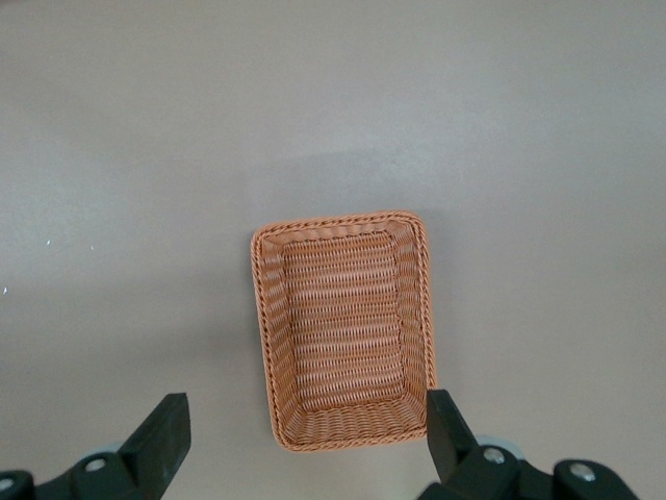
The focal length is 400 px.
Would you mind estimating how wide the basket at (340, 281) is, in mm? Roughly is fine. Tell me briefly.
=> 243 millimetres wide.
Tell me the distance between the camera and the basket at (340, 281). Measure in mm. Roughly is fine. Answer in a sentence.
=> I'd estimate 624 millimetres.
